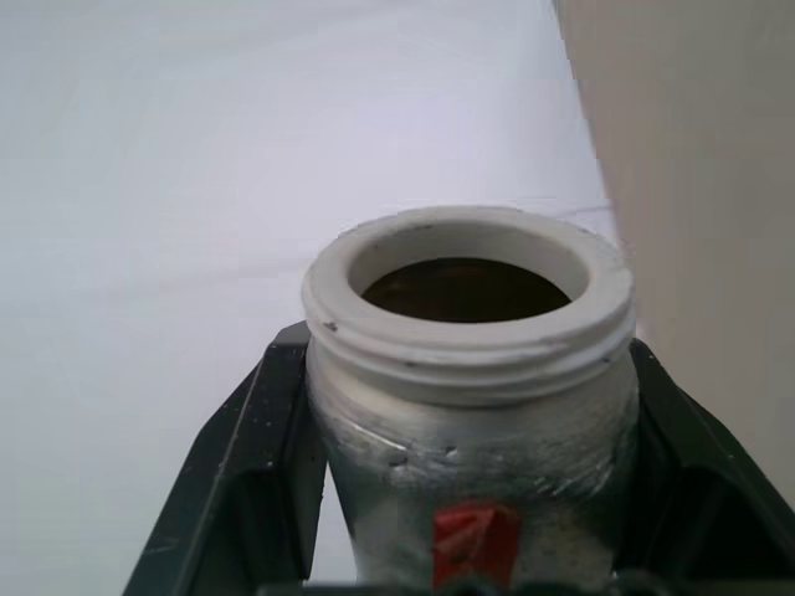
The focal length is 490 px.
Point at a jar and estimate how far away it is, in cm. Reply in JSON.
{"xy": [470, 371], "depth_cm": 5.2}
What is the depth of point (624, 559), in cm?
7.1
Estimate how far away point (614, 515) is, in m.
0.067
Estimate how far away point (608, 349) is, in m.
0.056
